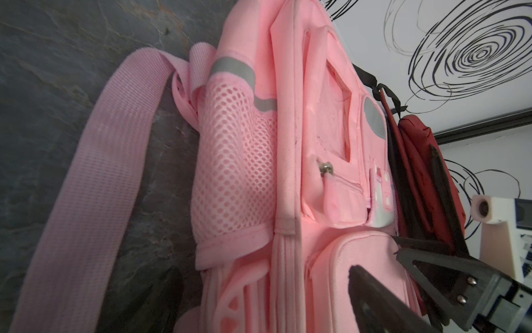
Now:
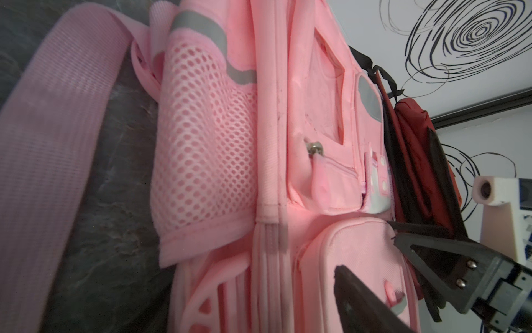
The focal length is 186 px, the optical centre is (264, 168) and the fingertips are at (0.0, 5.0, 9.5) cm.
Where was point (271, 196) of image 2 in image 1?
[289, 211]
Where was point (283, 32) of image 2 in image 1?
[300, 67]
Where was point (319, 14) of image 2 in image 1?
[330, 48]
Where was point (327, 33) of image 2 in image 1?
[337, 62]
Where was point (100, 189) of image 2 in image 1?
[143, 200]
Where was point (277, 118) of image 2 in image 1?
[295, 142]
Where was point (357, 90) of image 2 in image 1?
[362, 111]
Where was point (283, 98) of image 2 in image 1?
[299, 124]
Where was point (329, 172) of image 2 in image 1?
[338, 189]
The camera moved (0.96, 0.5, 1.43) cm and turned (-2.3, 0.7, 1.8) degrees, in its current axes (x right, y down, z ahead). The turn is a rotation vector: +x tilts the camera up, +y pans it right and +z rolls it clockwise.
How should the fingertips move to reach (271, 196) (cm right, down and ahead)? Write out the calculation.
In image 1: (289, 211)
Lens distortion: small
With the camera's turn undone = (289, 211) rotated by (2.3, -0.7, -1.8) degrees = (288, 202)
Parallax in x = 288 - 271 = 17 px
Pixels from centre = 288 - 264 = 24 px
Depth = (focal length × move right - pixels from centre × move ahead) / parallax = (186 × 0.96 - 24 × 1.43) / 17 = (178.56 - 34.32) / 17 = 144.24 / 17 = 8.5 cm
Right of the camera = (x - centre x) × depth / focal length = (271 - 264) × 8.5 / 186 = 0.3 cm
Down from the camera = (y - centre y) × depth / focal length = (196 - 168) × 8.5 / 186 = 1.3 cm
From the fingertips = (right, down, depth) - fingertips = (0.3, 1.3, 8.5) - (0.0, 5.0, 9.5) = (0.3, -3.7, -1.0) cm
Between the fingers? no
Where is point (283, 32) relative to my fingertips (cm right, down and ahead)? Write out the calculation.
In image 1: (300, 67)
Lens distortion: small
With the camera's turn undone = (300, 67) rotated by (2.3, -0.7, -1.8) degrees = (295, 56)
Parallax in y = 56 - 32 = 24 px
Pixels from centre = 56 - 168 = -112 px
Depth = (focal length × move down - pixels from centre × move ahead) / parallax = (186 × 0.5 - (-112) × 1.43) / 24 = (93 - (-160.16)) / 24 = 253.16 / 24 = 10.5 cm
Right of the camera ≈ 1.1 cm
Down from the camera ≈ -7.2 cm
From the fingertips = (right, down, depth) - fingertips = (1.1, -7.2, 10.5) - (0.0, 5.0, 9.5) = (1.1, -12.2, 1.0) cm
Between the fingers? no
